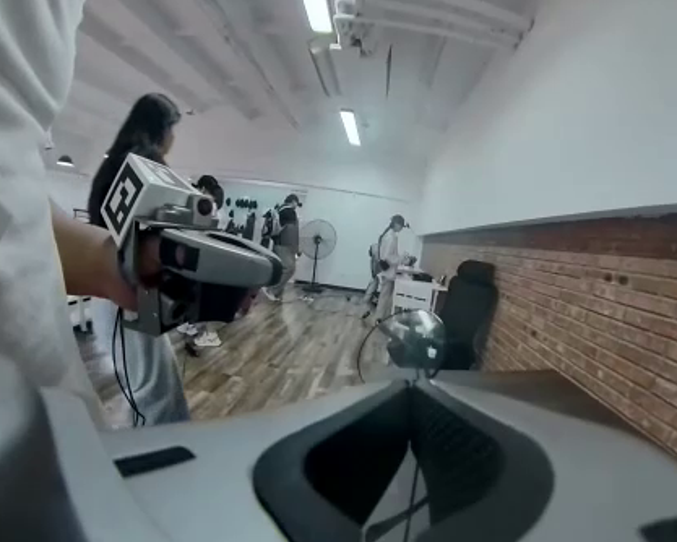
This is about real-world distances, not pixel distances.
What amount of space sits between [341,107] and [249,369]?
3242mm

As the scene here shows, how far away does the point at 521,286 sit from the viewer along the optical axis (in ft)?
3.713

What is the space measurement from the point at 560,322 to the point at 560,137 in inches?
33.36

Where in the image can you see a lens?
(416,338)

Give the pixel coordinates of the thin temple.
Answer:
[409,502]

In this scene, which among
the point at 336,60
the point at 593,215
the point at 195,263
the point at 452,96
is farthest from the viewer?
the point at 452,96

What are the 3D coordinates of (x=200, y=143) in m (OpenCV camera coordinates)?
(-3.385, -2.884, 5.327)

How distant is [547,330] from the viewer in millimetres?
860

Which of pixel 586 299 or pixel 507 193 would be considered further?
pixel 507 193

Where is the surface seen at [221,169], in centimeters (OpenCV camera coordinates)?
(-272.1, -221.6, 533.4)

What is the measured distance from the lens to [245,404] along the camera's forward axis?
163.8 cm

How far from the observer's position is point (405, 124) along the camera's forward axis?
3611 millimetres

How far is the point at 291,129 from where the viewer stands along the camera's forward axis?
4.892 m

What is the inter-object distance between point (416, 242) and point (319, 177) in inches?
95.59

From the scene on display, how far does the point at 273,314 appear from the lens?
360.0 cm

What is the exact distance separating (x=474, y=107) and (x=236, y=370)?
10.896 ft

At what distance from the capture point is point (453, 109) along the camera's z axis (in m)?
2.658

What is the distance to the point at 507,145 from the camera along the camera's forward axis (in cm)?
120.1

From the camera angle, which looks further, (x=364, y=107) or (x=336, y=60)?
(x=364, y=107)
